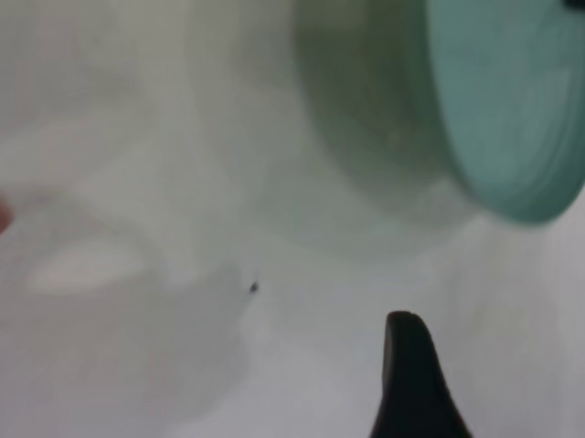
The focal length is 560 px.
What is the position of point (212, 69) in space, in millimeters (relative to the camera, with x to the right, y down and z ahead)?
(-40, -73, 263)

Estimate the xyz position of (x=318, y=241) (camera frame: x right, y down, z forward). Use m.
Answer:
(0.010, 0.008, 0.292)

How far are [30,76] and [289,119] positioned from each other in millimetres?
118

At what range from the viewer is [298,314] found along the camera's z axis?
0.283 m

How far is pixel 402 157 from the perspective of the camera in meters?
0.326

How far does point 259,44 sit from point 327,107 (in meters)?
0.049

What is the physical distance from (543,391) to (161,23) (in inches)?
13.17

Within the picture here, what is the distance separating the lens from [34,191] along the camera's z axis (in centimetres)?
22.1

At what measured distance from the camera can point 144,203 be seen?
24.4 cm

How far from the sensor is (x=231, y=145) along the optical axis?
267 mm

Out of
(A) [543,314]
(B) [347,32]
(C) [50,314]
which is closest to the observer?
(C) [50,314]

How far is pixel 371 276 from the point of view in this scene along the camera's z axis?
310mm

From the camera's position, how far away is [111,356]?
234mm

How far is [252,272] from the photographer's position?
27.0 centimetres

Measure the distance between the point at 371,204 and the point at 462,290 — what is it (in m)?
0.088

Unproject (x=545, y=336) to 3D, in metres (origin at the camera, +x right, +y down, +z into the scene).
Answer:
(0.170, 0.076, 0.390)

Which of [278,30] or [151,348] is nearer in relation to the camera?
[151,348]

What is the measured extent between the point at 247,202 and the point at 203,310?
0.056 meters

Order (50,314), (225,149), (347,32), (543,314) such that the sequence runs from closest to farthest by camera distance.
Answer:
(50,314) → (225,149) → (347,32) → (543,314)

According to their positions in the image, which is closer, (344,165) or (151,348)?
(151,348)

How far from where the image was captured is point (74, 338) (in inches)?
8.93

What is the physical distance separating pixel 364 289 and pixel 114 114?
0.156 m

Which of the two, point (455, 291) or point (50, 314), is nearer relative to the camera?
point (50, 314)
